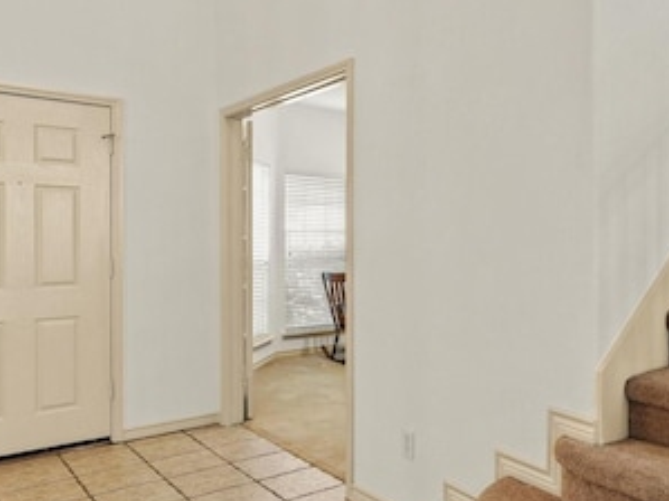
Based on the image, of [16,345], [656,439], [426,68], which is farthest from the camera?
[16,345]

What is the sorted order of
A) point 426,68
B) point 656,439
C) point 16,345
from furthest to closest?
1. point 16,345
2. point 426,68
3. point 656,439

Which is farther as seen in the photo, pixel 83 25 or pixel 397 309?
pixel 83 25

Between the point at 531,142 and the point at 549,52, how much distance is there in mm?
303

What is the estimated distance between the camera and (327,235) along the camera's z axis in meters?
7.79

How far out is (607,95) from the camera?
2028 mm

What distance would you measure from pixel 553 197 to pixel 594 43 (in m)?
0.51

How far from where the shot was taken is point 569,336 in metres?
2.09

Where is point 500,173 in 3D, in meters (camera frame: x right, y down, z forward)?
(0.61, -0.28, 2.35)

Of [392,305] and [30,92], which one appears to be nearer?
[392,305]

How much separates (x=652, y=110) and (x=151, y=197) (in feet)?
10.5

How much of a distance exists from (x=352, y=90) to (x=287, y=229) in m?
4.30

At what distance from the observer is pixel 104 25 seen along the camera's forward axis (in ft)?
14.3

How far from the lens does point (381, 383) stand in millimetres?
3000

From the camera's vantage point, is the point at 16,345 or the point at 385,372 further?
the point at 16,345

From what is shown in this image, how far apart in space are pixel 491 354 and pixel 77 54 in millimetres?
3194

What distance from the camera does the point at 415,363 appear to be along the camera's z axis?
110 inches

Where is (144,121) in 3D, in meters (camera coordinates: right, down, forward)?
(-1.13, -0.80, 4.48)

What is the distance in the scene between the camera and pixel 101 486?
11.9ft

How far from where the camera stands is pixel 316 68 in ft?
11.5

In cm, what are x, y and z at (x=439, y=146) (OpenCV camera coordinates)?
(43, -42, 264)

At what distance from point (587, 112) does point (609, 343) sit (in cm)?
76

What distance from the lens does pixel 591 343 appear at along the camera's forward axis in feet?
6.63
